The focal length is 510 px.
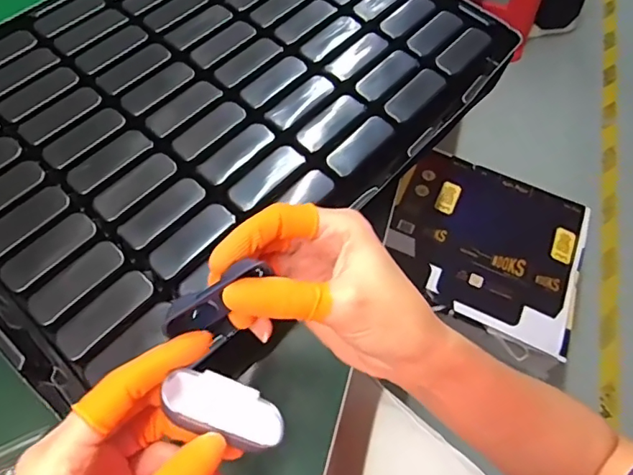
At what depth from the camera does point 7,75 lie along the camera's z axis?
39.8 cm

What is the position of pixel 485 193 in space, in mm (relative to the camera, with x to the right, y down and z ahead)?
(363, -99, 1107)

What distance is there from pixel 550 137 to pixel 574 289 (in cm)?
87.4

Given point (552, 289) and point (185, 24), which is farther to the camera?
point (552, 289)

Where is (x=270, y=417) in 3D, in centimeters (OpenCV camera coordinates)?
(-2.2, 8.5, 25.0)

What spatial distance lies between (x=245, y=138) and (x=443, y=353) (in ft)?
0.711

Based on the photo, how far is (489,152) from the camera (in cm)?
185.0

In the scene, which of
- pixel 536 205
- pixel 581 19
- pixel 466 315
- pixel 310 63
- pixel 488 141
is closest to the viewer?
pixel 310 63

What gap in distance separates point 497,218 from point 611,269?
1.240 feet

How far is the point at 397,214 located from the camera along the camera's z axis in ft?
3.541

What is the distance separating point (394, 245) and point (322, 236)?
78.1 cm

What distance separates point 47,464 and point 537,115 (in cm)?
182.3

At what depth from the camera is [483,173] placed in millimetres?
1141

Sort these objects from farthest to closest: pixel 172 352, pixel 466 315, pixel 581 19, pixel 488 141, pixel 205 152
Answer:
pixel 488 141 → pixel 581 19 → pixel 466 315 → pixel 205 152 → pixel 172 352

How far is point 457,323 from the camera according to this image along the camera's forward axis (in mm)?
997

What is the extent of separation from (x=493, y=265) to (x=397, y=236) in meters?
0.196

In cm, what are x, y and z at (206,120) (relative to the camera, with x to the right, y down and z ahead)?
(-8.7, -9.3, 39.0)

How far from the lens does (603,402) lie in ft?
3.707

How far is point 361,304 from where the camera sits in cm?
23.9

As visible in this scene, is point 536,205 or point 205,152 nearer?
point 205,152

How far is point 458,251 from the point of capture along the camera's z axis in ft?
3.408

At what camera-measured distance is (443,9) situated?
1.534 ft

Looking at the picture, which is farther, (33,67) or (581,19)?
(581,19)
